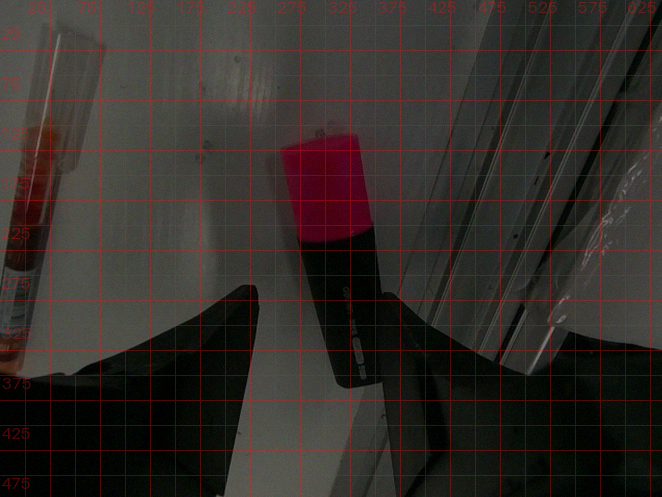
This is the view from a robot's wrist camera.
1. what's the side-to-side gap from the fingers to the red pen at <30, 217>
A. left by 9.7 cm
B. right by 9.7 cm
A
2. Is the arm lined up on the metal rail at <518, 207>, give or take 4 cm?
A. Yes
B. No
B
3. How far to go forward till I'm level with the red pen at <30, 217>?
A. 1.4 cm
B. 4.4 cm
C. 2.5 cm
A
